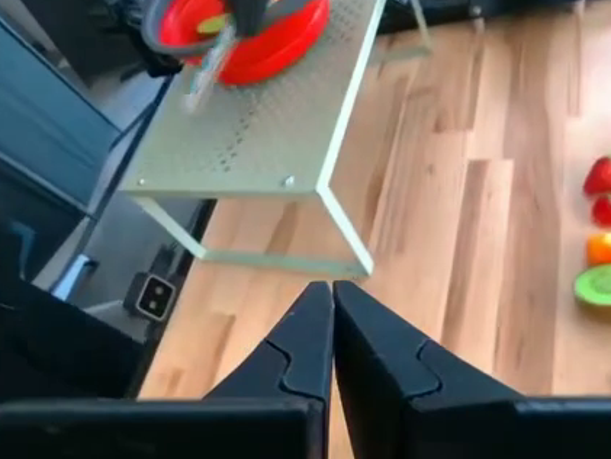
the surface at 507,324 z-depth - 399 millimeters.
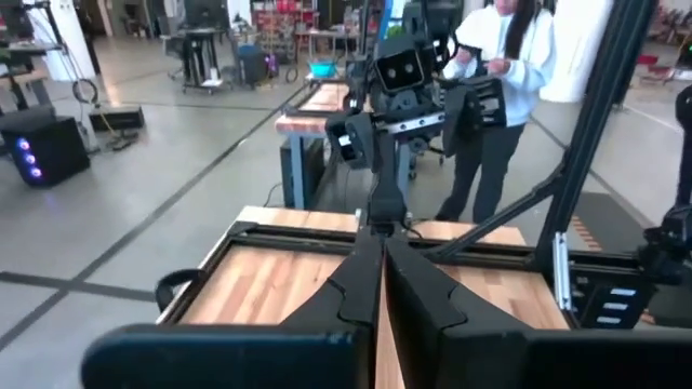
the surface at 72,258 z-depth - 2145 millimeters.
